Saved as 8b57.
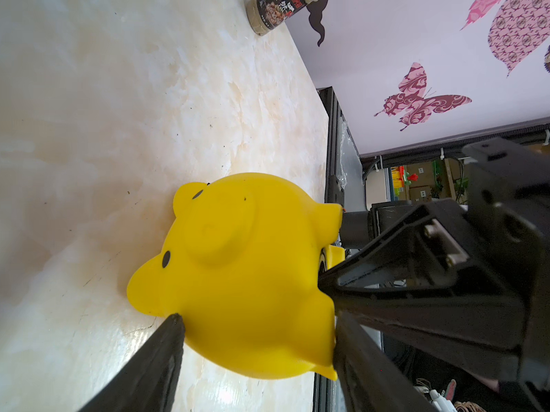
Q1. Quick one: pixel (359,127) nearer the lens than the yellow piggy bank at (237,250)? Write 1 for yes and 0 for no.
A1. 0

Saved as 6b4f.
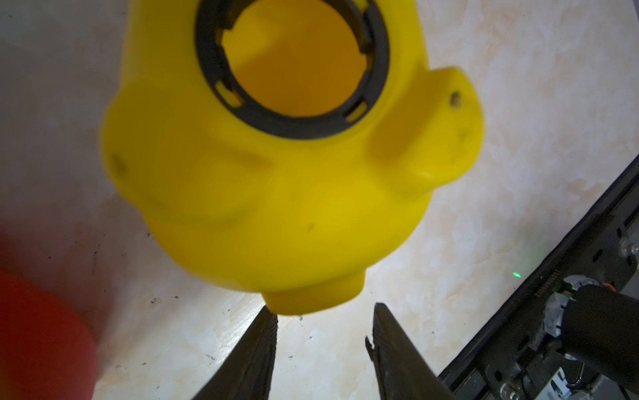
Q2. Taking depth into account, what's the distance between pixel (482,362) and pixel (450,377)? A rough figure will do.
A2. 0.03 metres.

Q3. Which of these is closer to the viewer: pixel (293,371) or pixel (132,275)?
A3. Pixel (132,275).

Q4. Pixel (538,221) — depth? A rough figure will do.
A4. 0.21 metres.

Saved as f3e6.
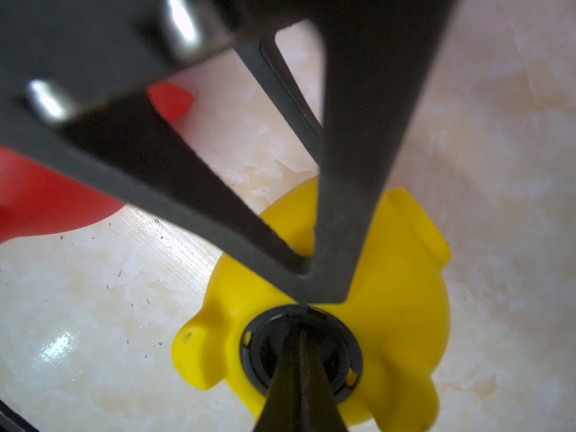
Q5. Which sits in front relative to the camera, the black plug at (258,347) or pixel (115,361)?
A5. The black plug at (258,347).

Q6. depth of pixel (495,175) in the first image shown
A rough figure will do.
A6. 0.11 metres.

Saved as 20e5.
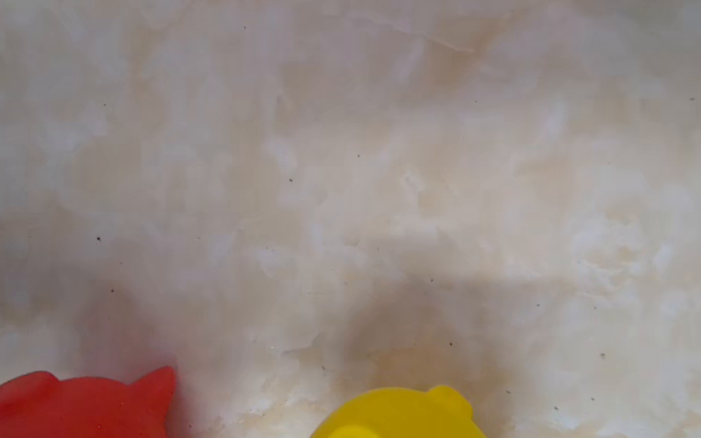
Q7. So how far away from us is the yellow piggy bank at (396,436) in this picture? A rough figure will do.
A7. 0.17 metres.

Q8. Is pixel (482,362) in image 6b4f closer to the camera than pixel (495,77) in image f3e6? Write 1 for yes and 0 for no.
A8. 0

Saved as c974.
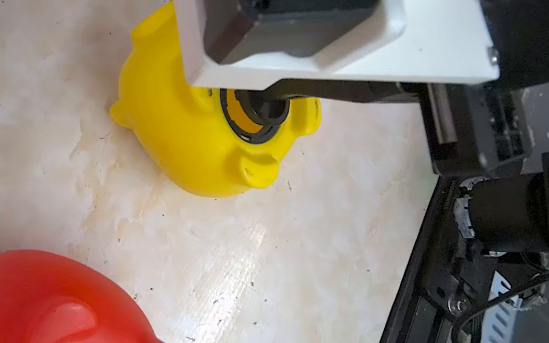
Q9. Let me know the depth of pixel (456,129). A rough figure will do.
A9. 0.14 metres.

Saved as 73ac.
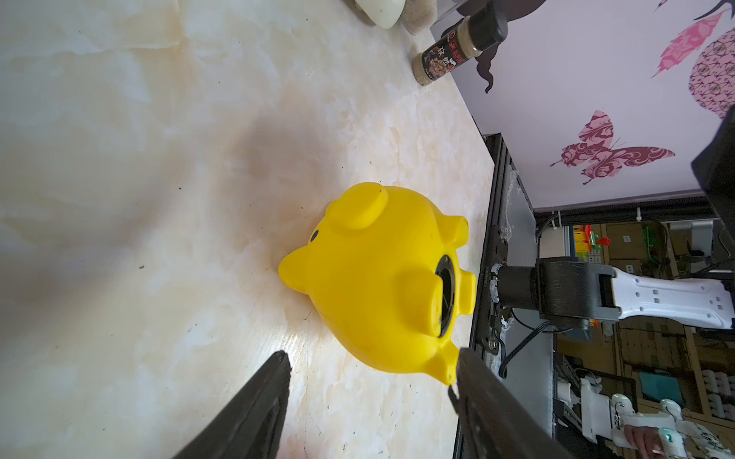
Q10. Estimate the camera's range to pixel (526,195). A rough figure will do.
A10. 0.67 metres.

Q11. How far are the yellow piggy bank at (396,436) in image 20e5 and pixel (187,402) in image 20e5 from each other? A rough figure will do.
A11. 0.17 metres.

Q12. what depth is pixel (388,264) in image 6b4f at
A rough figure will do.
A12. 0.17 metres.

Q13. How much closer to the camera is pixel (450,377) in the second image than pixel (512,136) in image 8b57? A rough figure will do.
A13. 0.42 metres.

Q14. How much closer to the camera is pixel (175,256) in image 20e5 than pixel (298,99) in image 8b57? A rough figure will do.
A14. 0.05 metres.

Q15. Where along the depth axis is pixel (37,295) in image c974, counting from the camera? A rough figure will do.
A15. 0.14 metres.

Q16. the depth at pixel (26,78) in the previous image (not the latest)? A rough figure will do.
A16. 0.24 metres.

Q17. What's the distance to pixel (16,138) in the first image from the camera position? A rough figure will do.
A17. 0.09 metres.

